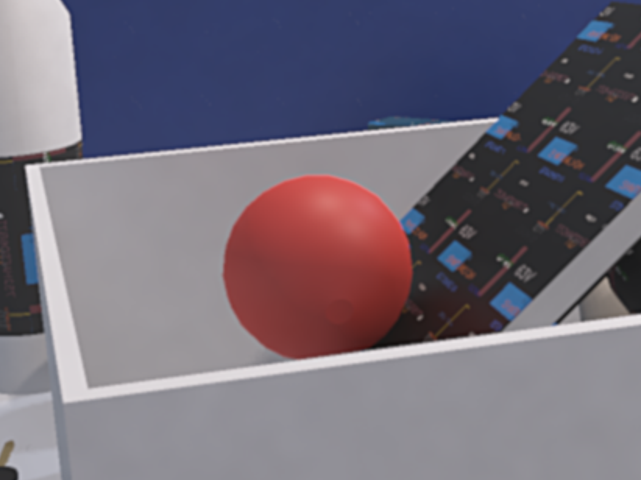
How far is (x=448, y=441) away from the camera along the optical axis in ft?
0.941

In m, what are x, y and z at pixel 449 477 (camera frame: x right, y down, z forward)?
(0.034, 0.062, 0.290)

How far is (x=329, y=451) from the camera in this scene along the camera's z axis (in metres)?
0.278

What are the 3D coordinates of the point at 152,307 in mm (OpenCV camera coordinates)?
(-88, 36, 563)

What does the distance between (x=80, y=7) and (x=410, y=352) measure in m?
0.962

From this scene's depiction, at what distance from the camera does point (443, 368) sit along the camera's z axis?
281 mm

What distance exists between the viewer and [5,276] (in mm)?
657

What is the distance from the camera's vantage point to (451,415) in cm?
28.5

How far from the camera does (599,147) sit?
421 mm

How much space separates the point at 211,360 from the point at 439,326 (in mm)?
196

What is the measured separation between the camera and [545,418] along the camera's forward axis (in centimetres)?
29.3

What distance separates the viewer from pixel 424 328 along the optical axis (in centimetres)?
42.3
